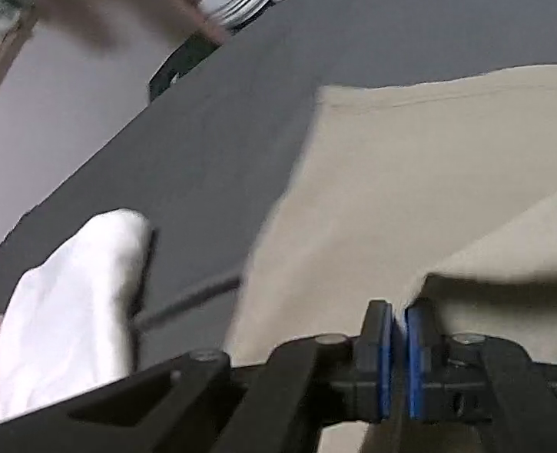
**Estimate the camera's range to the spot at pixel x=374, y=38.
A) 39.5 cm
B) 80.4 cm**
A

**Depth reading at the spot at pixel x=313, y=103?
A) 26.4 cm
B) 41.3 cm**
B

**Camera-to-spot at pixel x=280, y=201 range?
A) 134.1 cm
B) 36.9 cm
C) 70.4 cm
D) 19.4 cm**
B

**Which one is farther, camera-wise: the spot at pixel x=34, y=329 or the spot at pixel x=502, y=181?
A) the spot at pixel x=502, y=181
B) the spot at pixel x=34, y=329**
B

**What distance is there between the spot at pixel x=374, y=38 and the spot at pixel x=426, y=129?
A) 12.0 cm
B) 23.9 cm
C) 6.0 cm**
A

